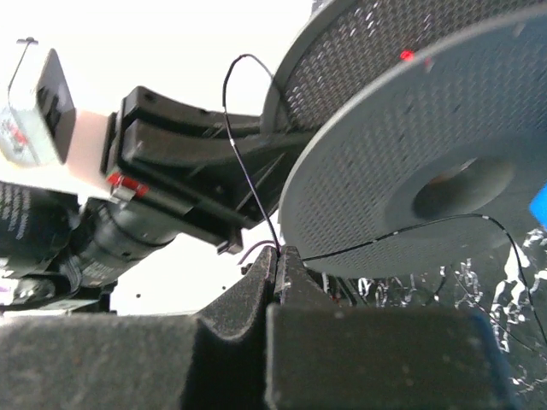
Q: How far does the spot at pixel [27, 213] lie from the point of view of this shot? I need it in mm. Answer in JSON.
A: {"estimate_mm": 223}
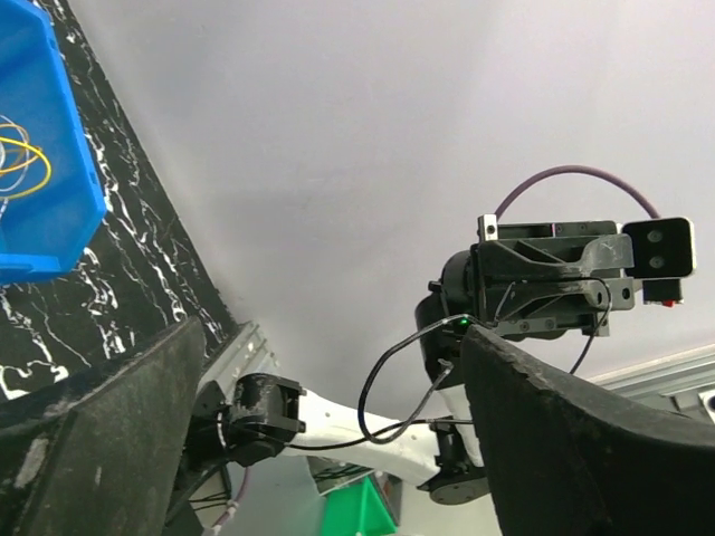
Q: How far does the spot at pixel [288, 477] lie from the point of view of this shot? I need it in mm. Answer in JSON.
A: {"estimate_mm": 767}
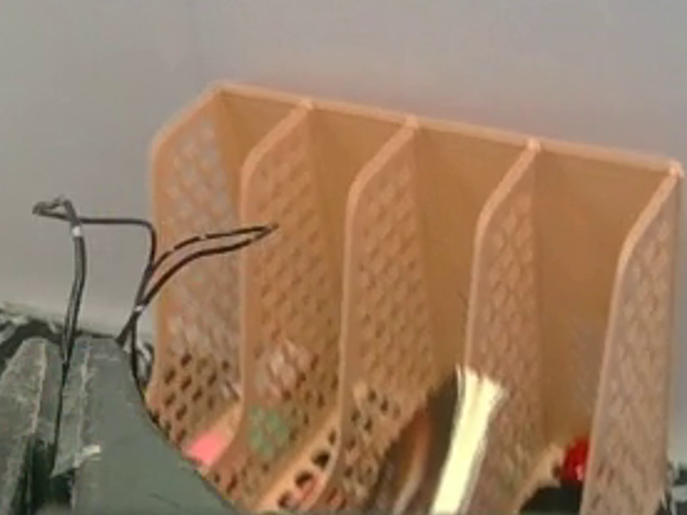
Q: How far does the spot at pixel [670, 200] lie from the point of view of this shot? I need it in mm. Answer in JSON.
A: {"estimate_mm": 646}
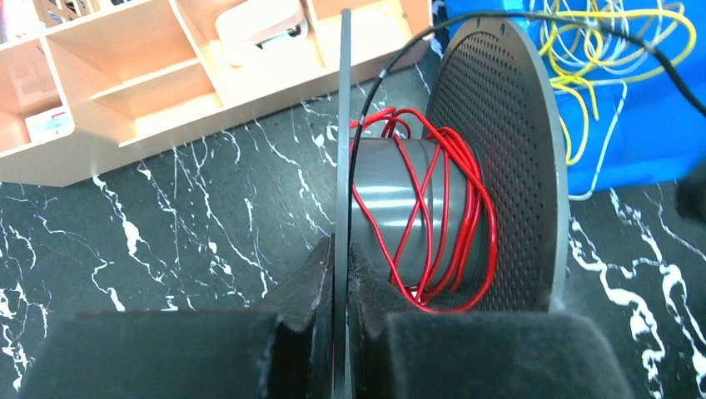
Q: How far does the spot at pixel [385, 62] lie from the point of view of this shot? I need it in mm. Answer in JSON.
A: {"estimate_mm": 280}
